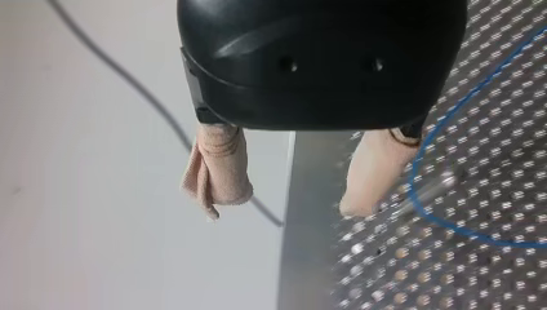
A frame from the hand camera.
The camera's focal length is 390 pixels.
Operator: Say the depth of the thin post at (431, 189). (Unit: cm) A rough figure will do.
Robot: 26
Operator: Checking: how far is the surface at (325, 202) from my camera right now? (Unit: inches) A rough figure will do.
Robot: 15
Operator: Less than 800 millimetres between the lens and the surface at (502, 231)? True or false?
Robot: true
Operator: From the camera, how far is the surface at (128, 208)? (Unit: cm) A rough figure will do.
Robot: 42
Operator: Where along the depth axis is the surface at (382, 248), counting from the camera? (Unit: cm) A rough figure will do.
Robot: 37
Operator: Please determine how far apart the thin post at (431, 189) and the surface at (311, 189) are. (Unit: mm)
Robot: 150
